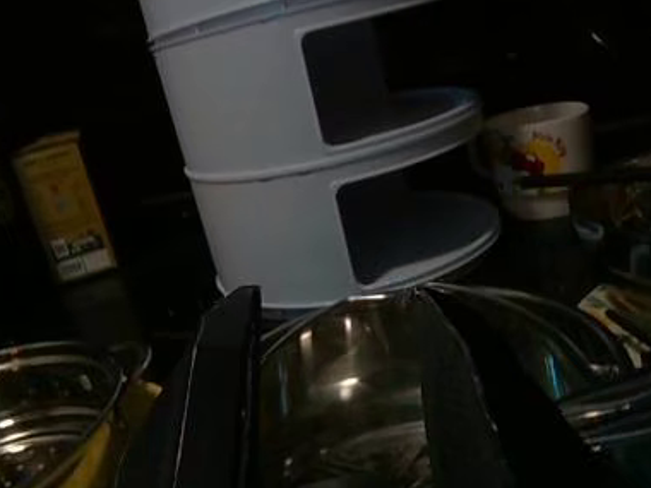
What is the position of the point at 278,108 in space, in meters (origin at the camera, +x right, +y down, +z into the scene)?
(-0.030, -0.087, 0.437)

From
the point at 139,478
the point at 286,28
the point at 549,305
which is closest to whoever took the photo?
the point at 139,478

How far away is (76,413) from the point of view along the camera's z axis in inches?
14.53

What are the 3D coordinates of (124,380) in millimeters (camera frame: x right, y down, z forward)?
(-96, 65, 329)

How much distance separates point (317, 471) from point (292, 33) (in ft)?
0.861

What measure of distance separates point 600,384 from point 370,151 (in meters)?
0.249

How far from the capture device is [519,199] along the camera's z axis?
0.557 metres

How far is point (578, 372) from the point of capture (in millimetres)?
232

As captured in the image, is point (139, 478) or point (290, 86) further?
point (290, 86)

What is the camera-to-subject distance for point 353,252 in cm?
47.6

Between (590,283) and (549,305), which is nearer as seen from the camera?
(549,305)

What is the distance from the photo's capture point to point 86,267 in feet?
2.280

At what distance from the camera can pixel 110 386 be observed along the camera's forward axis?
0.350 metres

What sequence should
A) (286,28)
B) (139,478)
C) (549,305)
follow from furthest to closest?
(286,28)
(549,305)
(139,478)

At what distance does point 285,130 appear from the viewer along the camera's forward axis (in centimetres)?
44.0

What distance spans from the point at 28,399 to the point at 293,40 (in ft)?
0.854

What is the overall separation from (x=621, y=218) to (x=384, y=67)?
34.3 cm

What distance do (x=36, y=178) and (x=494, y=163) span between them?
429mm

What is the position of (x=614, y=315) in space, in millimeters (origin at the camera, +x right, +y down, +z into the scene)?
(149, 37, 372)

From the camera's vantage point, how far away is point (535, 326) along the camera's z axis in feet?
0.848

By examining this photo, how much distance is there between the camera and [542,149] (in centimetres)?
53.6

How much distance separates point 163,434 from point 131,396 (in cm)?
26.8

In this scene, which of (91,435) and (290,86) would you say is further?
(290,86)
